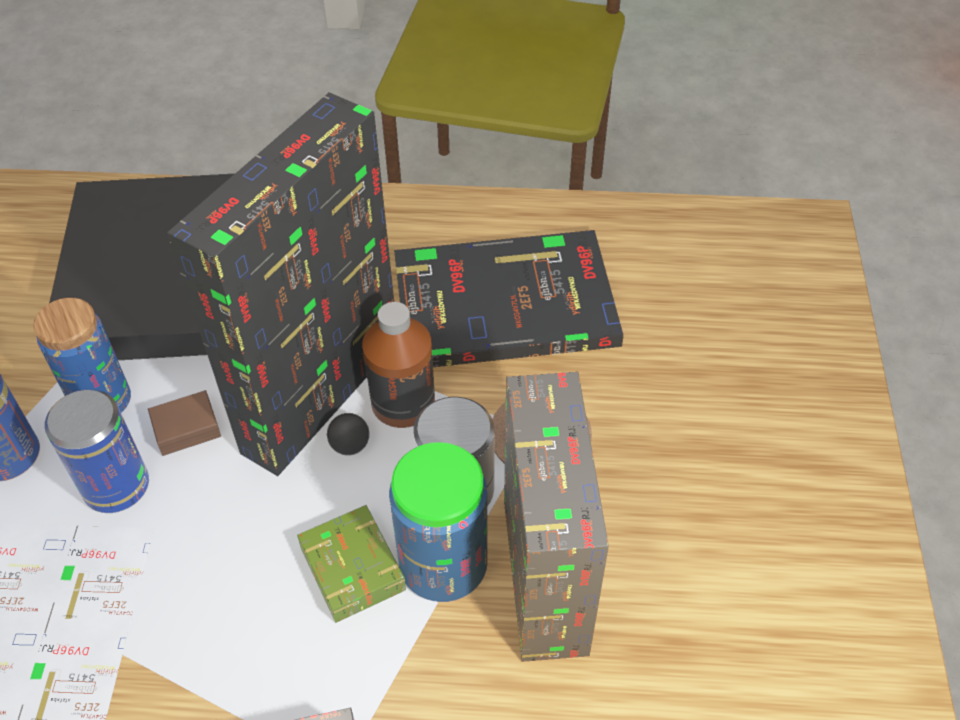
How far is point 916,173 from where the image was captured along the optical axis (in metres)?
2.643

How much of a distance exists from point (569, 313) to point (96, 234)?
1.789 feet

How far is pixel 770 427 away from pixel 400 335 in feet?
1.294

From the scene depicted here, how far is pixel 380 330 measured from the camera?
41.29 inches

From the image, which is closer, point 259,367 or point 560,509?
point 560,509

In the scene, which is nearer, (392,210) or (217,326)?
(217,326)

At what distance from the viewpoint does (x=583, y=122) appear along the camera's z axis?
206.7 cm

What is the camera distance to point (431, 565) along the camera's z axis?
0.947 m

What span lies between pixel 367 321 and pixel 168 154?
5.867 ft

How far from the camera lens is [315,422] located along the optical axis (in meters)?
1.111

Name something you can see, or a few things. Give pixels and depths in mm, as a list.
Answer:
- can (97, 450): 987 mm
- box (290, 278): 951 mm

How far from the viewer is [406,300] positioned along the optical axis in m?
1.211

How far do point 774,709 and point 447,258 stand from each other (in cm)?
59.3

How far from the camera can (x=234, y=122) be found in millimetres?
2781

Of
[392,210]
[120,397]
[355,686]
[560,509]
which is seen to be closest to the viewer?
[560,509]

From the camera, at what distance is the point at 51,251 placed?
50.76 inches

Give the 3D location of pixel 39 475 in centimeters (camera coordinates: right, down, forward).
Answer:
(-44.1, 11.6, 109.7)

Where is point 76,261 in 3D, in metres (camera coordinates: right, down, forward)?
(-0.451, -0.110, 1.223)
